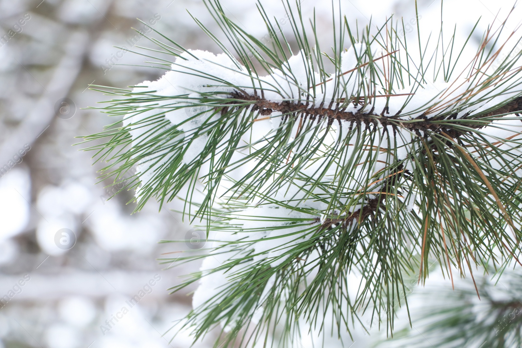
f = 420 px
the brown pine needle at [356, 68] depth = 316 millimetres
